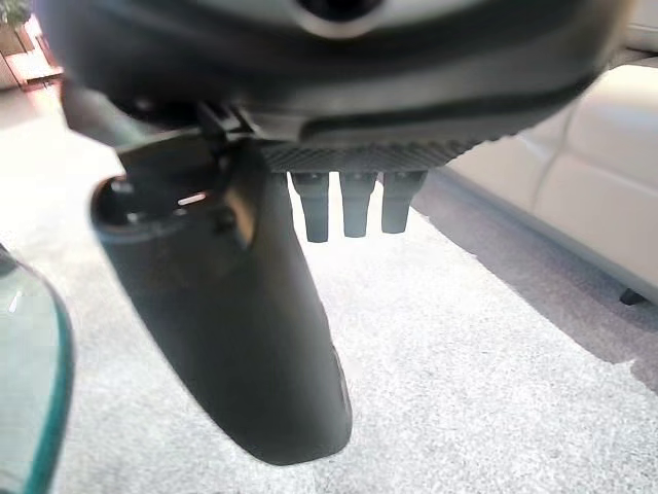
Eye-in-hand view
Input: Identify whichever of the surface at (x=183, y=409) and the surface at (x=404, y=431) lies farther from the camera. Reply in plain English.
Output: Of the surface at (x=183, y=409) and the surface at (x=404, y=431), the more distant from the viewpoint is the surface at (x=183, y=409).
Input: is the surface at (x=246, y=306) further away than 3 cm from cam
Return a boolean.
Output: True
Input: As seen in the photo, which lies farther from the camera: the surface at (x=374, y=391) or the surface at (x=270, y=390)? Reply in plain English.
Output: Seen from the camera, of the surface at (x=374, y=391) and the surface at (x=270, y=390) the further one is the surface at (x=374, y=391).
